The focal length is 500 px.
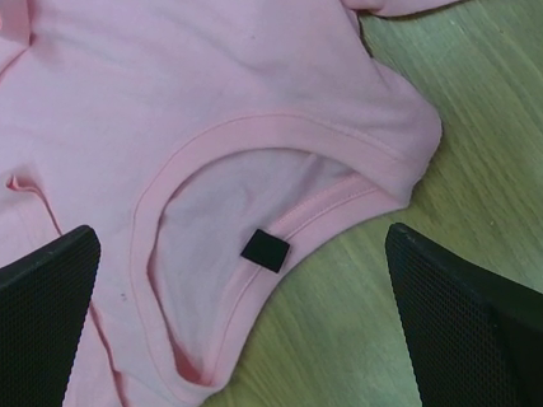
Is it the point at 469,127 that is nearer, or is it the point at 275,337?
the point at 469,127

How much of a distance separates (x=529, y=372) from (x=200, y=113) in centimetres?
21.2

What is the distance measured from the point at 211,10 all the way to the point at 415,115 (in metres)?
0.117

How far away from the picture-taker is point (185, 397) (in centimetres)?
27.3

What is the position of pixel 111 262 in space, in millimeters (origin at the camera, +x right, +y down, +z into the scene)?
(-94, 34, 294)

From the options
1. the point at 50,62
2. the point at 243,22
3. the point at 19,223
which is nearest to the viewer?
the point at 243,22

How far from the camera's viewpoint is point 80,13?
27.4 centimetres

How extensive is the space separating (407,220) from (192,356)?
0.140 meters

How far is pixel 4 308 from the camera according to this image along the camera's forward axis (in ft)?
0.315

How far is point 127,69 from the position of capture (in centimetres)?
27.1

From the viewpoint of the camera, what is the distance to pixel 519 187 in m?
0.212

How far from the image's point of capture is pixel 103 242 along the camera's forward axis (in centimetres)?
29.4

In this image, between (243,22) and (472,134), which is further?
(243,22)

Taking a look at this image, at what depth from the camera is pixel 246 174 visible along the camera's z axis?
25.4 cm

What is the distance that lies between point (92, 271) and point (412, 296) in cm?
8.9

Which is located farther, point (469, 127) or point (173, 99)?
point (173, 99)

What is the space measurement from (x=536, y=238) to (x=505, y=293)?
13.6 centimetres

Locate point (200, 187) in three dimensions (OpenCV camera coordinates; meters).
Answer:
(-0.038, -0.009, 0.265)

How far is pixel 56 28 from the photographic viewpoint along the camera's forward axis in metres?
0.281

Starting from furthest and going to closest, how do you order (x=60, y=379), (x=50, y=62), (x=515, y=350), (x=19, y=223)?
(x=19, y=223), (x=50, y=62), (x=60, y=379), (x=515, y=350)

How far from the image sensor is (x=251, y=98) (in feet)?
0.809

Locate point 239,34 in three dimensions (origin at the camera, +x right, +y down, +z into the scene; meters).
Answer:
(-0.016, -0.084, 0.243)

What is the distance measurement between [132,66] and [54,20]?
60 millimetres
